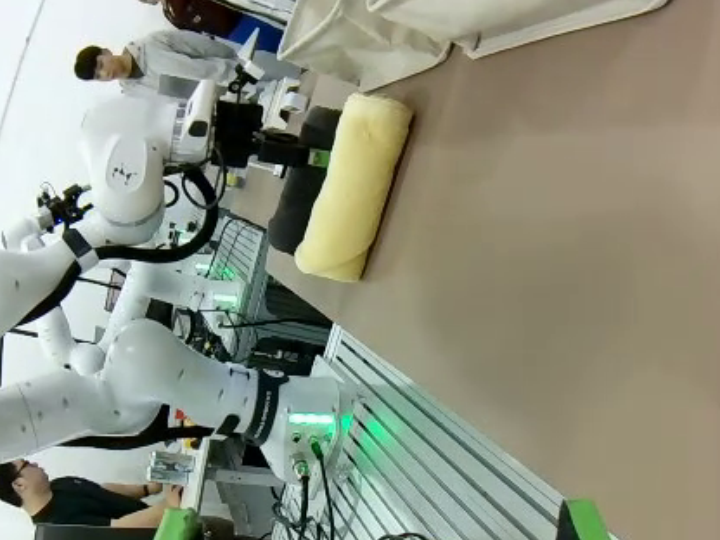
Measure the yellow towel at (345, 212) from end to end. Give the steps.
Actual span ≈ 20.6 cm
Opposite edges: (325, 275), (384, 98)
Span in pixels = sqrt((384 - 325)^2 + (275 - 98)^2) = 187 px
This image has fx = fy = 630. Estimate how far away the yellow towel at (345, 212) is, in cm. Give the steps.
Depth = focal length * actual span / span in pixels = 630 * 20.6 / 187 = 69.4 cm
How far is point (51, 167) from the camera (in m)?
4.500
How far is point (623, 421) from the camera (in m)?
0.338
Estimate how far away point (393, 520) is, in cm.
83.8
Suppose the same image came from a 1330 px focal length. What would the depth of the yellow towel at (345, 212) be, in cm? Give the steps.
Depth = focal length * actual span / span in pixels = 1330 * 20.6 / 187 = 146.5 cm
